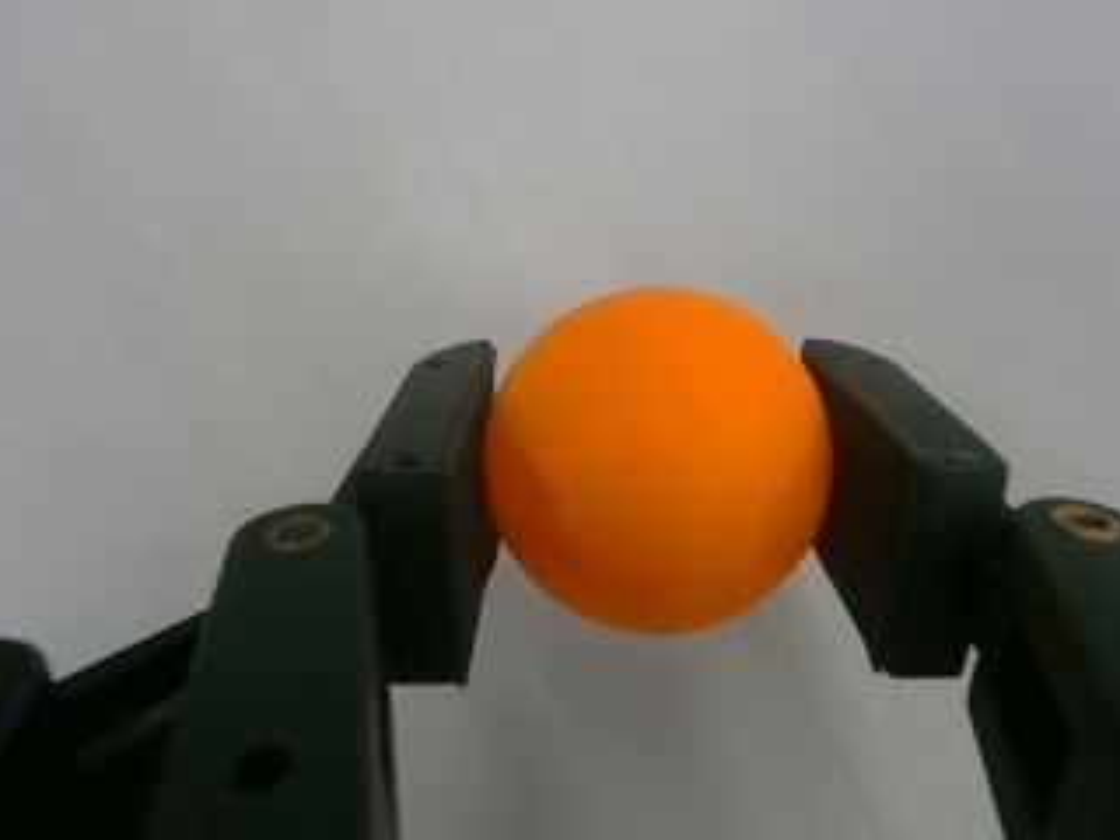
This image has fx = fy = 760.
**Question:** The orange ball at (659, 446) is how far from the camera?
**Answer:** Approximately 8.5 cm.

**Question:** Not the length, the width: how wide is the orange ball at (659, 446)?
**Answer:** 4.2 cm, roughly.

